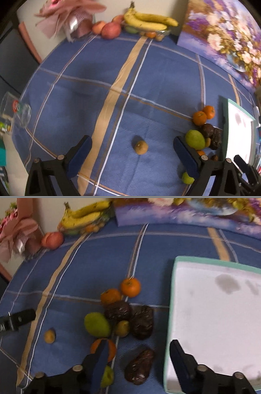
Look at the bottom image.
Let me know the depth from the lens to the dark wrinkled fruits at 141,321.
The dark wrinkled fruits at 141,321 sit about 18.8 cm away.

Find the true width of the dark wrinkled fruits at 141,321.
About 3.5 cm.

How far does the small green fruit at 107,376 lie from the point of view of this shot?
Depth: 15.9 cm.

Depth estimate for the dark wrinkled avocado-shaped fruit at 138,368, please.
Looks like 16.1 cm.

